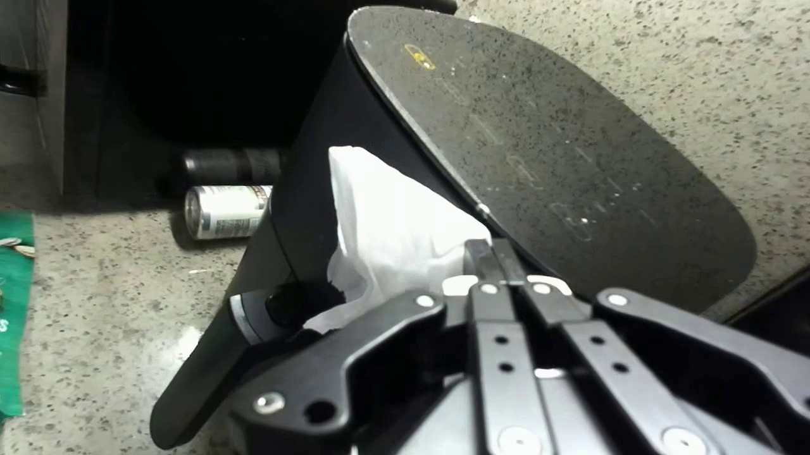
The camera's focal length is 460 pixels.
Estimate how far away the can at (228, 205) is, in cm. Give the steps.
Physical size ~ 5.2 cm
Edge pixels: (228, 186), (228, 238)
Size in the image = 238 - 186 = 52 px
Distance = focal length * physical size / size in the image = 460 * 5.2 / 52 = 46.0 cm
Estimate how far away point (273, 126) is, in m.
0.51
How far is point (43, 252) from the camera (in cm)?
38.8
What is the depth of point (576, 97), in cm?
34.7
